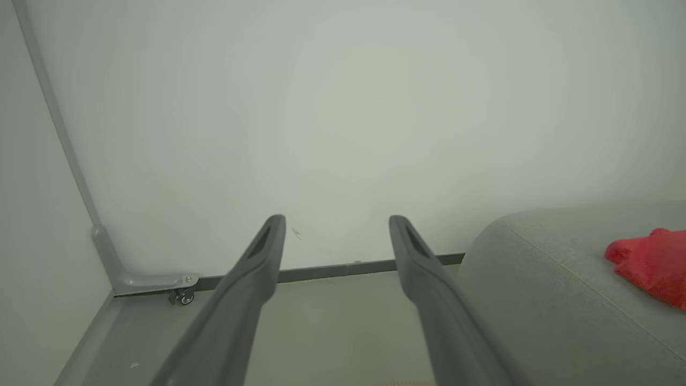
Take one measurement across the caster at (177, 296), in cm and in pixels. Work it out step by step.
True span ≈ 7.0 cm
Opposite edges: (168, 298), (193, 295)
Span in pixels = √((193 - 168)² + (298 - 295)²) = 25 px
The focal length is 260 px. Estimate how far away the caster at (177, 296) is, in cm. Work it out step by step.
Depth = focal length · true span / span in pixels = 260 · 7.0 / 25 = 72.8 cm
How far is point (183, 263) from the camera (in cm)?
77.4
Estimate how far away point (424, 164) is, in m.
0.780
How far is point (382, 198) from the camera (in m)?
0.809
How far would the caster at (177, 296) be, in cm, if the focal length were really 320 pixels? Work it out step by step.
Depth = focal length · true span / span in pixels = 320 · 7.0 / 25 = 89.6 cm
